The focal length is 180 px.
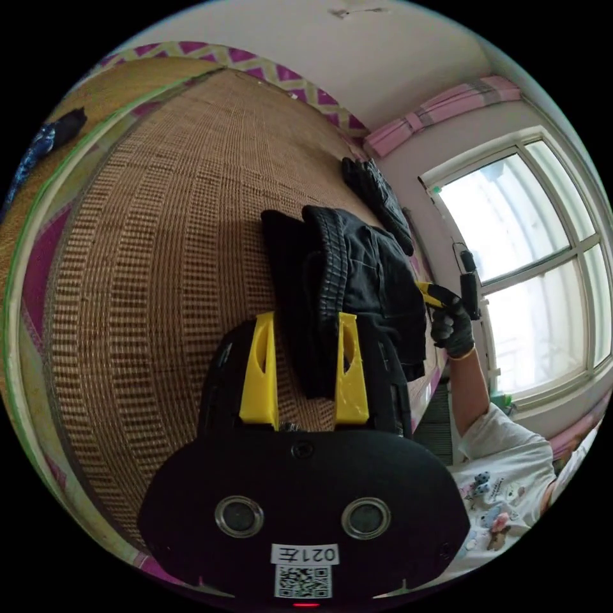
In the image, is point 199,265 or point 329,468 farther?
point 199,265

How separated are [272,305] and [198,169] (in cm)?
25.5

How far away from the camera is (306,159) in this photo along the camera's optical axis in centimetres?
45.9

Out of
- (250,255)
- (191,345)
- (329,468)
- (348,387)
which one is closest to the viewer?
(329,468)

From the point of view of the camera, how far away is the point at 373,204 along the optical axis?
630 millimetres

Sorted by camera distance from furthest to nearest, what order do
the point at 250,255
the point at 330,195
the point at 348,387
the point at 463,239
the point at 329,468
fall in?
the point at 463,239, the point at 330,195, the point at 250,255, the point at 348,387, the point at 329,468

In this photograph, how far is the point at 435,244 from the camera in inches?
53.16

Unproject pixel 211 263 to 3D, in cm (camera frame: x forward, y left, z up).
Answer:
(19.1, 11.6, 5.9)

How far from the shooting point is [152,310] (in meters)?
0.136

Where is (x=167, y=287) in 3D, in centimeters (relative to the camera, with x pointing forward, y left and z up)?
(15.1, 14.6, 2.7)

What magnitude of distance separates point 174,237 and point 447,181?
2.231m

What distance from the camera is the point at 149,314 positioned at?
0.133m

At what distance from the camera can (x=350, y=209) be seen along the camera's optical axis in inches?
20.33

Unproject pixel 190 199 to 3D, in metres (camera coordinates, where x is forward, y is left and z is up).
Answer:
(0.185, 0.162, 0.155)

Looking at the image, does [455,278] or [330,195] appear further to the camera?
[455,278]

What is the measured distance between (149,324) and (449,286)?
6.084 ft

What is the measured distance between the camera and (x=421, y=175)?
4.197 ft

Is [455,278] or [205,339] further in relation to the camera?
[455,278]

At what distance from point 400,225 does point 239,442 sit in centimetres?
90.4

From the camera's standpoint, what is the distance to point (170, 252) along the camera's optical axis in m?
0.159

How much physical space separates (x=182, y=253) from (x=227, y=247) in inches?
2.35

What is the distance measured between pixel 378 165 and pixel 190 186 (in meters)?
2.215

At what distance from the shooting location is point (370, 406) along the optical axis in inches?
2.57
